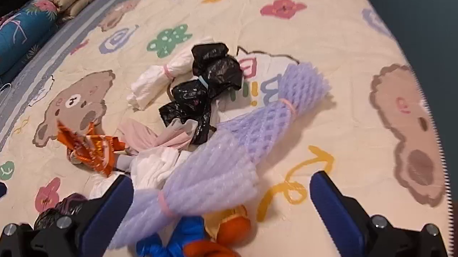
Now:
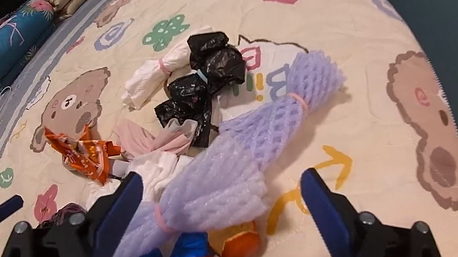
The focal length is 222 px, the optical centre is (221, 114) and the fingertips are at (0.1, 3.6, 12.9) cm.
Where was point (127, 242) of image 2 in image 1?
[130, 225]
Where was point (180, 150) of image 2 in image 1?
[181, 146]
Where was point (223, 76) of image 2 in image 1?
[222, 82]
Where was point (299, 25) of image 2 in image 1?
[294, 39]
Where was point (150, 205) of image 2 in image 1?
[154, 191]
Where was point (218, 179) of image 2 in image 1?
[216, 168]
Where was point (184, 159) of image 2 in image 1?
[184, 154]
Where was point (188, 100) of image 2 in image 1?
[190, 103]
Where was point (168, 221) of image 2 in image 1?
[170, 204]
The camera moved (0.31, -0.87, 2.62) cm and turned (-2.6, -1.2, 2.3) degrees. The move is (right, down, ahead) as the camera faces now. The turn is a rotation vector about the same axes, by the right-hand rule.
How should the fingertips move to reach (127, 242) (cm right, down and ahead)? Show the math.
Match in image 1: (130, 225)
Lens distortion: too large to triangulate
Depth ≈ 13.6 cm
Right of the camera ≈ -7.1 cm
Down from the camera ≈ 9.8 cm
From the fingertips = (right, down, depth) - fingertips = (-7.1, 9.8, 13.6) - (0.1, 3.6, 12.9) = (-7.2, 6.2, 0.7) cm
Would closing now pinch that exact spot? no
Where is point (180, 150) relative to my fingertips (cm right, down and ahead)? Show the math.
Match in image 1: (181, 146)
Lens distortion: small
With the camera's turn undone = (181, 146) rotated by (2.6, 1.2, -2.3) degrees = (187, 137)
Parallax in y = 137 - 150 = -13 px
Pixels from centre = 137 - 114 = 23 px
Depth = (focal length * move down - pixels from centre * move ahead) / parallax = (222 * (-0.87) - 23 * 2.62) / (-13) = (-193.14 - 60.26) / (-13) = -253.4 / (-13) = 19.5 cm
Right of the camera ≈ -3.7 cm
Down from the camera ≈ 3.3 cm
From the fingertips = (right, down, depth) - fingertips = (-3.7, 3.3, 19.5) - (0.1, 3.6, 12.9) = (-3.8, -0.3, 6.6) cm
Would closing now pinch that exact spot? no
